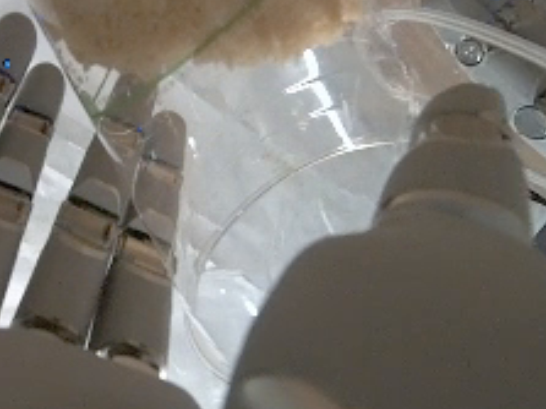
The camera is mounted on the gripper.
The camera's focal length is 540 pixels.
1. depth from camera for the spot at pixel [94, 246]
Measure in centimeters. A rough figure will do.
12 cm
2. Say the depth of the spot at pixel [287, 37]. Measure in centimeters. A rough figure will do.
11 cm
3. Tell me the distance between the camera and the spot at pixel [341, 35]. Measure in centimeters. A rough figure will do.
12 cm
4. How far into the scene is the spot at pixel [270, 13], counting from the camera in centimeters? A rough figure will do.
11 cm
